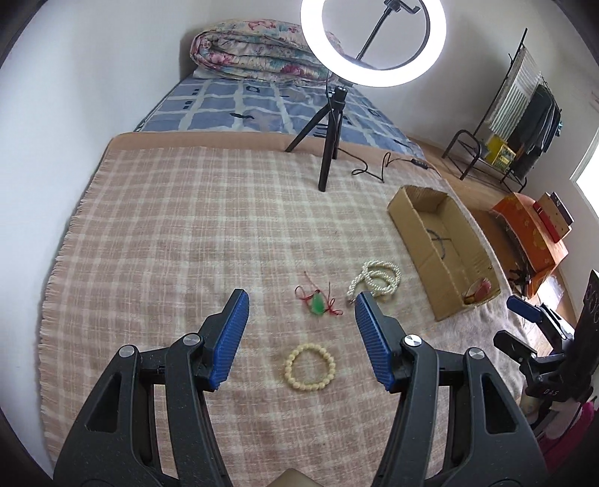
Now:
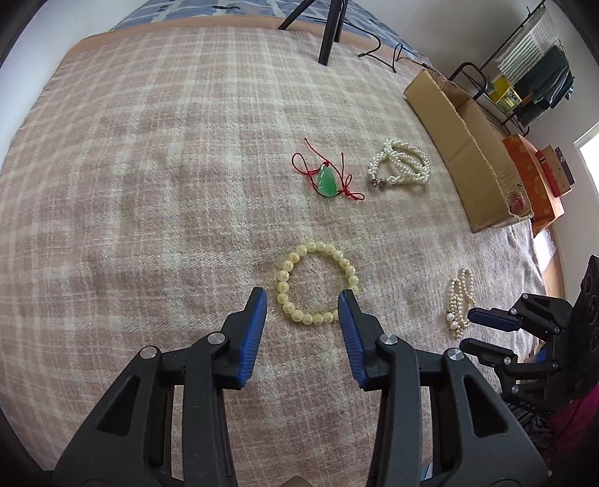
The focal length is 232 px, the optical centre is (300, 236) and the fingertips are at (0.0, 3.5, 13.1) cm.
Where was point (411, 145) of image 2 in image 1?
[386, 261]
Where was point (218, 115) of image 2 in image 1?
[245, 254]
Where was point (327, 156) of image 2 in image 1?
[319, 283]
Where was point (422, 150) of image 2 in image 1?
[395, 264]
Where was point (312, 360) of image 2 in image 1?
[305, 411]
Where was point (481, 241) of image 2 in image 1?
[446, 325]
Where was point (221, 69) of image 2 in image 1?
[244, 206]
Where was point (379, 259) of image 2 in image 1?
[351, 351]
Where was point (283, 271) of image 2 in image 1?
[289, 360]
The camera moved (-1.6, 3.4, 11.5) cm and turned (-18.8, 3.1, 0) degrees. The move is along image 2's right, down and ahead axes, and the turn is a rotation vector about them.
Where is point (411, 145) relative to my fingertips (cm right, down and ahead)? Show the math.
In image 1: (386, 261)
Lens distortion: too large to triangulate
Depth by eye ≈ 24.3 cm
Right of the camera ≈ 13.6 cm
Down from the camera ≈ -11.1 cm
Offset = (right, down, depth) - fingertips = (13.6, -11.1, 24.3) - (0.0, 3.5, 13.1) = (13.6, -14.6, 11.2) cm
If I closed now, would that point be between the fingertips? no
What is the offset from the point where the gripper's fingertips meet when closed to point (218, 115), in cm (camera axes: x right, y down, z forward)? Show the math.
In image 1: (245, 254)
Lens distortion: too large to triangulate
Depth by eye ≈ 18.3 cm
Right of the camera ≈ -7.6 cm
Down from the camera ≈ -11.1 cm
Offset = (right, down, depth) - fingertips = (-7.6, -11.1, 18.3) - (0.0, 3.5, 13.1) = (-7.6, -14.6, 5.2) cm
If I closed now, would that point be between the fingertips? no
